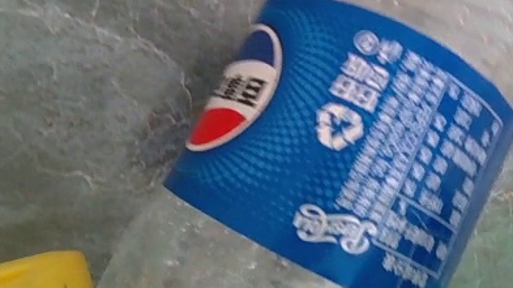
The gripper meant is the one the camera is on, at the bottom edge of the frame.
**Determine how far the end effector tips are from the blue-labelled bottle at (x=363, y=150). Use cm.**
3.0 cm.

